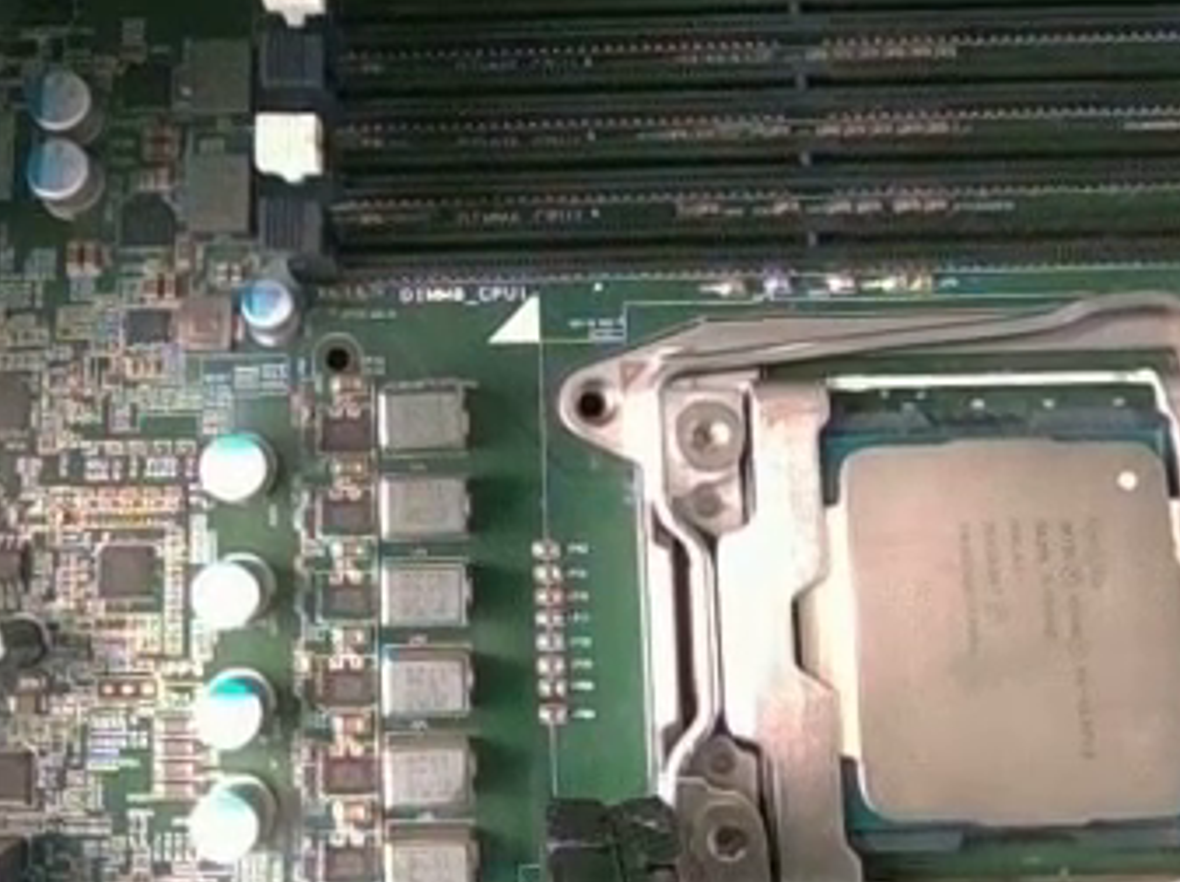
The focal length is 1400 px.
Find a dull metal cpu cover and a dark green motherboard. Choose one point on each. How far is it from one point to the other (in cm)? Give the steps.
Dull metal cpu cover: pixel (1013, 600), depth ≈ 16.1 cm
Dark green motherboard: pixel (463, 460), depth ≈ 17.2 cm
Gap in the image plane ≈ 6.5 cm
Depth gap = 17.2 − 16.1 = 1.1 cm
Total distance = √(gap in the image plane² + depth gap²) = √(6.5² + 1.1²) = 6.6 cm
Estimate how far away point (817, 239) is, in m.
0.176
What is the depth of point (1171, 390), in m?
0.167
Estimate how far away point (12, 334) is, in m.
0.179
